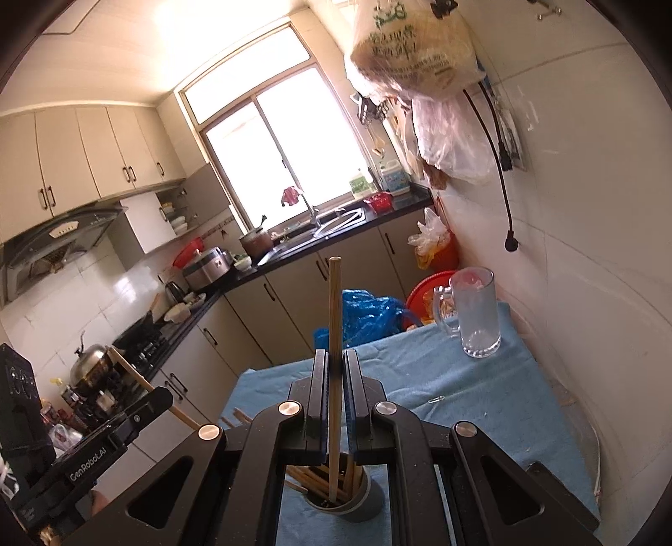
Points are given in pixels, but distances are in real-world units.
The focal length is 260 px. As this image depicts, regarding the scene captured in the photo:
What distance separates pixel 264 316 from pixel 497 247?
1453mm

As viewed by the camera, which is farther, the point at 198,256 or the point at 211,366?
the point at 198,256

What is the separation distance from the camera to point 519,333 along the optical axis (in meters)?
0.649

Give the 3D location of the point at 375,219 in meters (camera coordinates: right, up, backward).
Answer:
(0.238, 0.379, -1.347)

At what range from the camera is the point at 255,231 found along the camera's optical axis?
5.948 feet

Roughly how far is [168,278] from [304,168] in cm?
141.1

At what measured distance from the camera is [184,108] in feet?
5.188

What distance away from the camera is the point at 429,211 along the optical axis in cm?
107.7

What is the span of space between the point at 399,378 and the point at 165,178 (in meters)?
2.063

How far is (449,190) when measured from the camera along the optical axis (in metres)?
0.901

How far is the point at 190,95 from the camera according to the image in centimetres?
156.6

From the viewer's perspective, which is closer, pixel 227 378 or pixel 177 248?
pixel 227 378

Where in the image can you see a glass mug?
(477, 317)

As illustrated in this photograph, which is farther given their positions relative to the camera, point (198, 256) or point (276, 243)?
point (276, 243)

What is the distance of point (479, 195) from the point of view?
0.634 m

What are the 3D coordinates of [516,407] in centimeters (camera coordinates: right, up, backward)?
(28.3, -18.0, -28.9)

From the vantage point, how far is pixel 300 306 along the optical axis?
163.7 centimetres

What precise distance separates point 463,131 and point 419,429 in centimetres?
60.5
